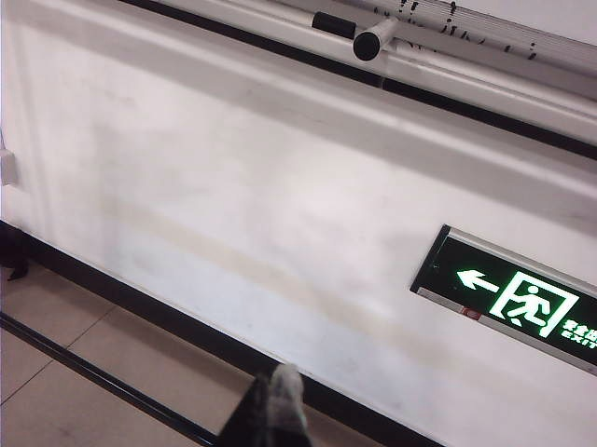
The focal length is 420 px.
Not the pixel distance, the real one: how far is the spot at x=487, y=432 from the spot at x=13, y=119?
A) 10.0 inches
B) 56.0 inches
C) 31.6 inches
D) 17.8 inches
B) 56.0 inches
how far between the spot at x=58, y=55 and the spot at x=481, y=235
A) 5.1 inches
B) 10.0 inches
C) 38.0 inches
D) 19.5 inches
C) 38.0 inches
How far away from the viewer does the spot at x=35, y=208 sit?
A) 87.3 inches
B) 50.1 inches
B) 50.1 inches
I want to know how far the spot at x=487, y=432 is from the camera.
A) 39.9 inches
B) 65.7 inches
A) 39.9 inches
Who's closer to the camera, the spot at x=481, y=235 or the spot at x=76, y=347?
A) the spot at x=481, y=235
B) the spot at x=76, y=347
A) the spot at x=481, y=235
